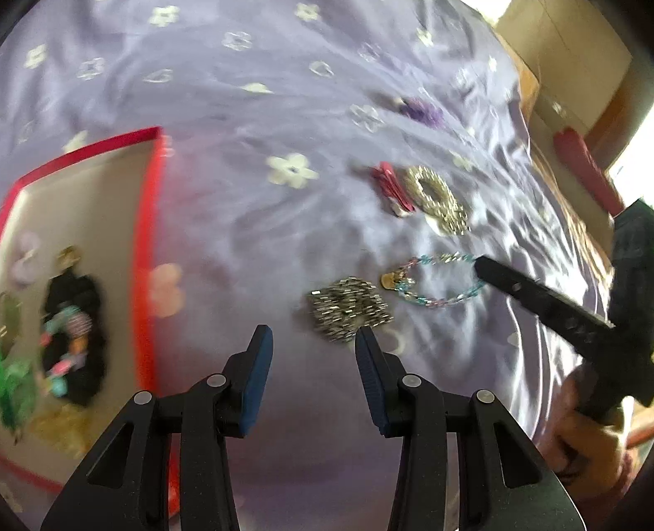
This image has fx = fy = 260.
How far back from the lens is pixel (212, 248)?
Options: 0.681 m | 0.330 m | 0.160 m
0.160 m
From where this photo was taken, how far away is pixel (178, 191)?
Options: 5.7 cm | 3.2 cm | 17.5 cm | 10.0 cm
17.5 cm
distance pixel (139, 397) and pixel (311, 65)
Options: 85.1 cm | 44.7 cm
44.7 cm
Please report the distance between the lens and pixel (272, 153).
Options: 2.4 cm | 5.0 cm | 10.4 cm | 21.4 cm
21.4 cm
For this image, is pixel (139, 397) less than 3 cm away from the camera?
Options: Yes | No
No
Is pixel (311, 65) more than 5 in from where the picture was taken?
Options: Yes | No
Yes
